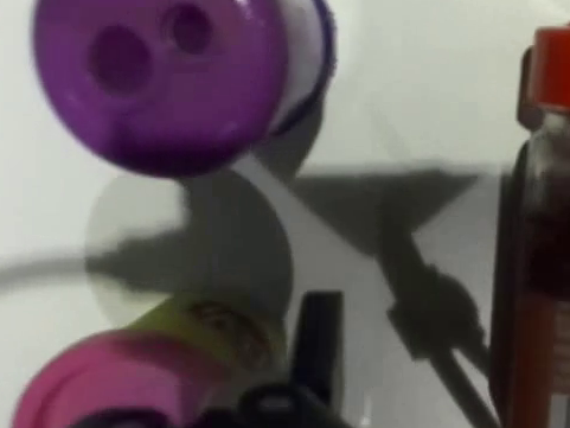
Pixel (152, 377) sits 6.5 in from the camera.
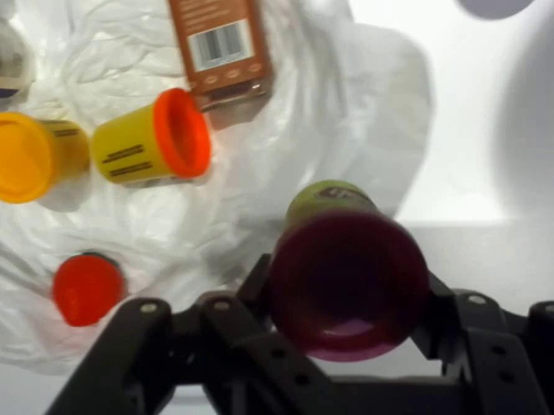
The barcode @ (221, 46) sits 8.8 in from the camera.
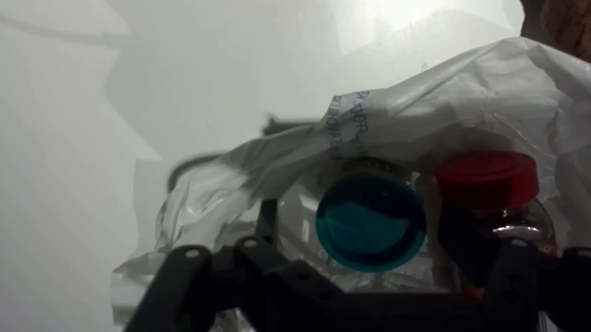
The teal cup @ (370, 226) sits 6.3 in from the camera.
